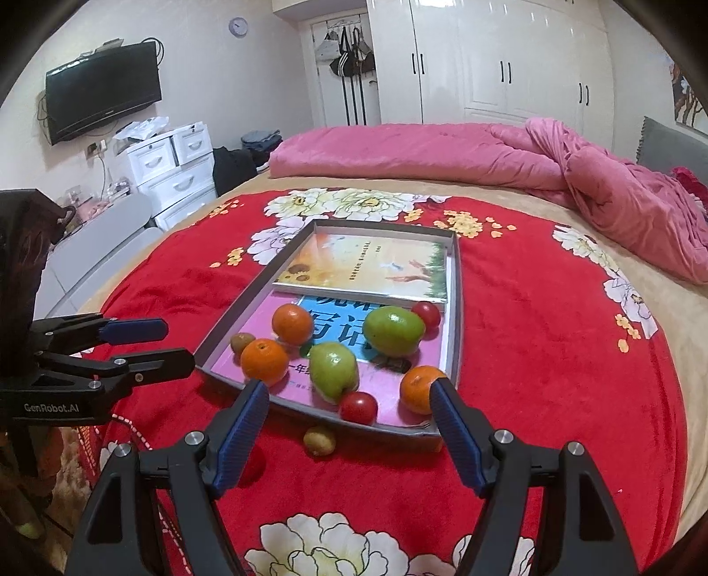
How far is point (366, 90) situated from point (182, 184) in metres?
2.496

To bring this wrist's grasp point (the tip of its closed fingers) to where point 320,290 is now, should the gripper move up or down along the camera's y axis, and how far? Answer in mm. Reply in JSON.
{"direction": "up", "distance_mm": 58}

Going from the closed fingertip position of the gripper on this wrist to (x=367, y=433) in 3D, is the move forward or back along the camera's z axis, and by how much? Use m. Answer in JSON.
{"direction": "forward", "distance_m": 0.042}

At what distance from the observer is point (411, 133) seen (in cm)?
72.4

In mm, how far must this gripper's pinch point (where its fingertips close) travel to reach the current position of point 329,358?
73

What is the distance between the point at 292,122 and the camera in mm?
2444

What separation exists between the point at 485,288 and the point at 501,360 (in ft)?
0.346

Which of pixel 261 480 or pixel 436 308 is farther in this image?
pixel 436 308

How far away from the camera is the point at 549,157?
1.931 feet

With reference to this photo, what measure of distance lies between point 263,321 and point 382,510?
0.224 m

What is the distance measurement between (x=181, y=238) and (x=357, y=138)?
0.599 metres

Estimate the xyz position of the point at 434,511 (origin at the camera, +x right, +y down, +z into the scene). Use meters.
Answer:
(0.056, 0.135, 0.138)

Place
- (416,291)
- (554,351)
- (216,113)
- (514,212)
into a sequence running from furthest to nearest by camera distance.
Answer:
(216,113) > (514,212) > (416,291) > (554,351)

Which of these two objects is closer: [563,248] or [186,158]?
[563,248]

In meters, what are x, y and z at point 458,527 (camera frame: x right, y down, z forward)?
(0.070, 0.142, 0.125)

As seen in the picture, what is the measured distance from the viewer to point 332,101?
2.601 metres

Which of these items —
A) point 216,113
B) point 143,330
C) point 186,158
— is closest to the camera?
point 143,330

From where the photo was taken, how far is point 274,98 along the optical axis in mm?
2054

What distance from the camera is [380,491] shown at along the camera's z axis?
0.158 meters

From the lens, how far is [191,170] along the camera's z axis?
3.921ft

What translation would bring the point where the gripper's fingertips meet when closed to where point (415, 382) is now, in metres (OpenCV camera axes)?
(0.045, 0.015, 0.057)

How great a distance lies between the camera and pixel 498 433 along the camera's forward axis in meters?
0.072

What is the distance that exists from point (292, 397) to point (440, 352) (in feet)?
0.455

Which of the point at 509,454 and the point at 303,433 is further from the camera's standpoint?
the point at 303,433

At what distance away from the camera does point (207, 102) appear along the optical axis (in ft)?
4.602

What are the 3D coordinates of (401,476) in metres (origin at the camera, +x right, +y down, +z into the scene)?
(0.035, 0.118, 0.164)

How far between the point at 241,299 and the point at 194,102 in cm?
209.3
